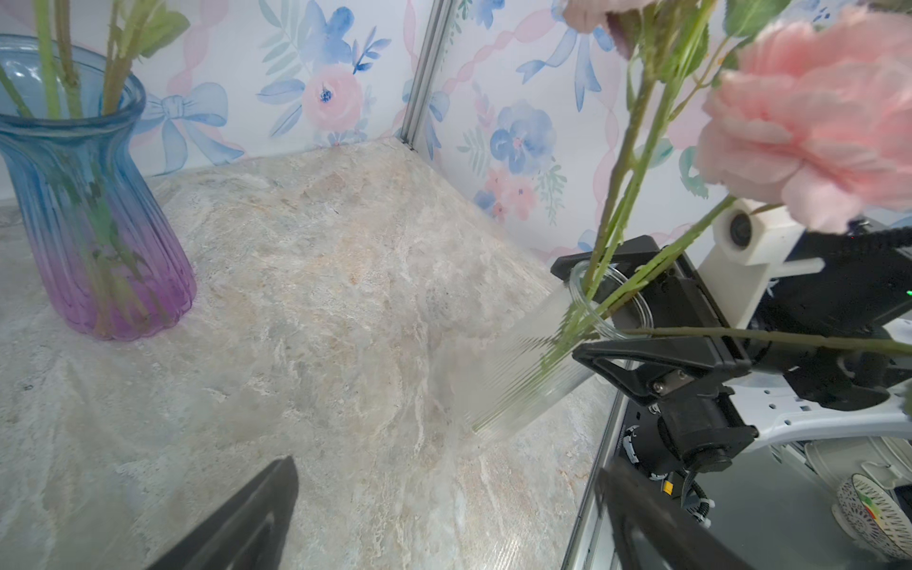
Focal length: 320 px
1. Break down the path from the hand to the stem at (71, 101) into its three gripper-frame parts. In centimeters, please. Return JSON. Use signs: + is right and up and forward.
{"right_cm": -26.7, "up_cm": 10.0, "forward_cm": 20.4}
2. Is the gap between the fingertips and the vase at (115, 271) smaller than 20 cm? Return JSON.
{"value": false}
